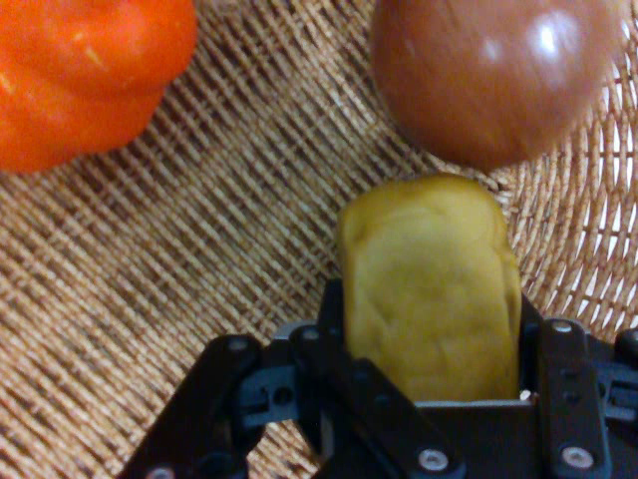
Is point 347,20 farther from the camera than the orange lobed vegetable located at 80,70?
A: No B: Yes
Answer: B
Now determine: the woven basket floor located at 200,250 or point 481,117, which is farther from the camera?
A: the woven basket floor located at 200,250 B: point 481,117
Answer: A
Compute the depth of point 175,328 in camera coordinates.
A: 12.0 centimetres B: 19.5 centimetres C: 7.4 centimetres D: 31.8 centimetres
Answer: B
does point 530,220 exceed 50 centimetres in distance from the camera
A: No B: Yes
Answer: A
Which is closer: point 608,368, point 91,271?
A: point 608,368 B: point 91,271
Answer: A
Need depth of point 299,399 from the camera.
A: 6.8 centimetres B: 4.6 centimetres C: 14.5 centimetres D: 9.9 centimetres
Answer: C
